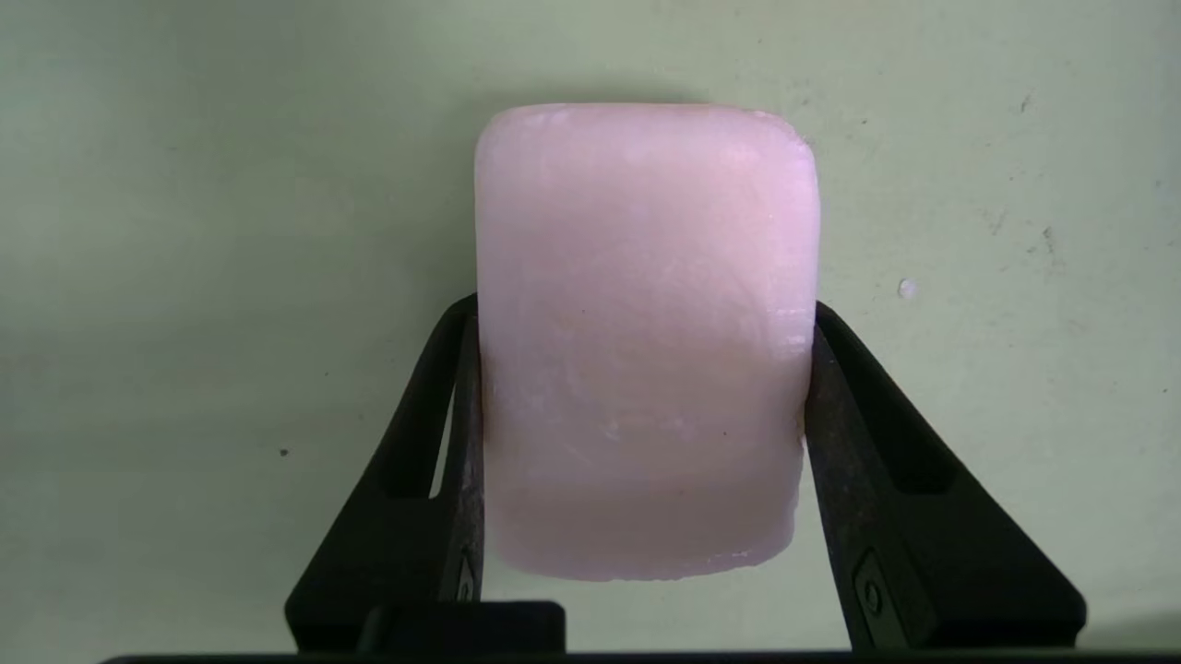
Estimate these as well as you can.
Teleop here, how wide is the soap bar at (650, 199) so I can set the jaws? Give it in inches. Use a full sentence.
To fit around the soap bar at (650, 199), the fingers should spread 2.2 inches.

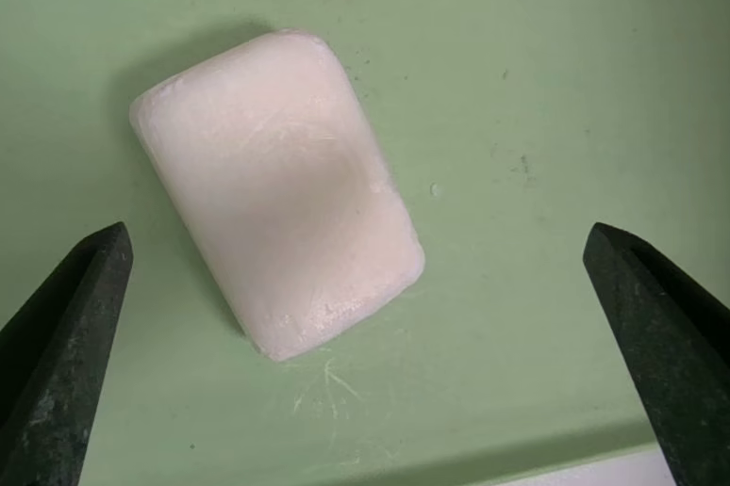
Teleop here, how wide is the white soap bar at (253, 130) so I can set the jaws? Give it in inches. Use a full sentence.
To fit around the white soap bar at (253, 130), the fingers should spread 2.4 inches.

